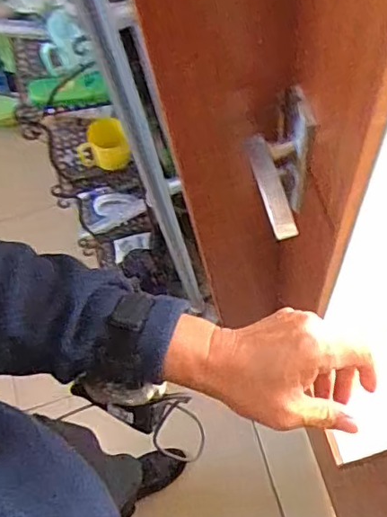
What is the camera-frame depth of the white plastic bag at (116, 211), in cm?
136.5
